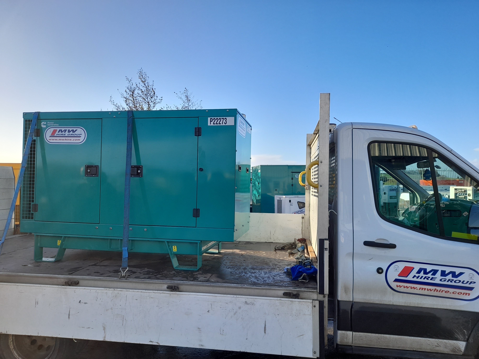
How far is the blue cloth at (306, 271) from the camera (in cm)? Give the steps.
Edges: (291, 273), (317, 270)
True size ≈ 22.1 cm
Size in the image = sqrt((317 - 291)^2 + (273 - 270)^2) = 26 px
Focal length ≈ 350 px
Depth = focal length * true size / size in the image = 350 * 22.1 / 26 = 297.5 cm
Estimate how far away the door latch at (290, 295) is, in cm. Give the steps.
Edges: (282, 293), (299, 296)
True size ≈ 12.7 cm
Size in the image = sqrt((299 - 282)^2 + (296 - 293)^2) = 17 px
Depth = focal length * true size / size in the image = 350 * 12.7 / 17 = 261.5 cm
